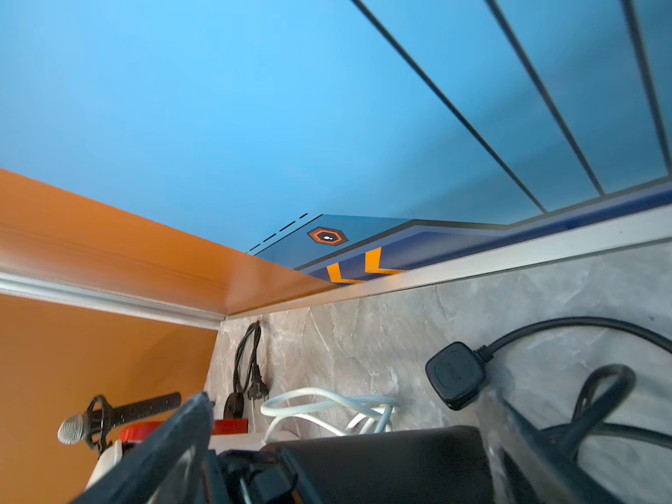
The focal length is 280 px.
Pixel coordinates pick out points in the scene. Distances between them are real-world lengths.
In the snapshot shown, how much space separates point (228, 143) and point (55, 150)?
0.518ft

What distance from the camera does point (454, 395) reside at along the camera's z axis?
23.5 cm

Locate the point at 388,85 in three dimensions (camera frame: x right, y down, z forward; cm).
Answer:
(2.9, -8.6, 15.4)

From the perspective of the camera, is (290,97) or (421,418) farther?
(421,418)

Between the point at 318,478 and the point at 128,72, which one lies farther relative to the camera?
the point at 128,72

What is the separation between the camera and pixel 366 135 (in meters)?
0.189

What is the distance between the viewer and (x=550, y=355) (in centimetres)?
22.1

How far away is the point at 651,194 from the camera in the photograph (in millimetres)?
197

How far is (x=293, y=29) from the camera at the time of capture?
0.133 meters

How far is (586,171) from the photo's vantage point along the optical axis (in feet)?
0.640

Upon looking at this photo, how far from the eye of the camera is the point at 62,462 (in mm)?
693

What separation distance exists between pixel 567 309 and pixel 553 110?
149 millimetres

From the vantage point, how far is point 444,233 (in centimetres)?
29.6

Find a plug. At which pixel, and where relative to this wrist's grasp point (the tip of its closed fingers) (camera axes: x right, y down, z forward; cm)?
(455, 372), offset (10.0, 4.8, 14.6)

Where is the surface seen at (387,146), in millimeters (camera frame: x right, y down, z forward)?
(36, -69, 195)

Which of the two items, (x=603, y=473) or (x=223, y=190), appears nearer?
(x=603, y=473)

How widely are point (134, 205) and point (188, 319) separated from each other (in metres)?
0.667

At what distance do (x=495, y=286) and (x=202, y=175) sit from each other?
0.953 ft
